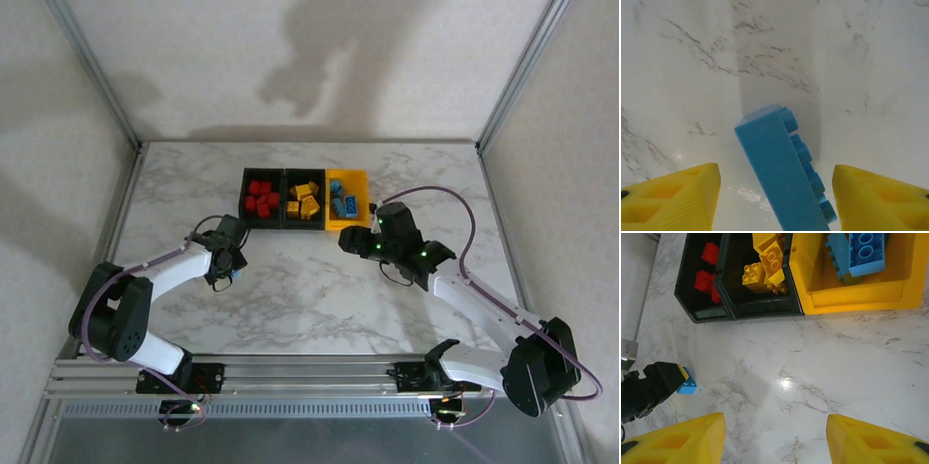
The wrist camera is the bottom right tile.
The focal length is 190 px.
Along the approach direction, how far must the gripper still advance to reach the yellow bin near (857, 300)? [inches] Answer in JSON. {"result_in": 5.4}
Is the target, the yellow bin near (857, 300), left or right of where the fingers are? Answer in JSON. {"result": "right"}
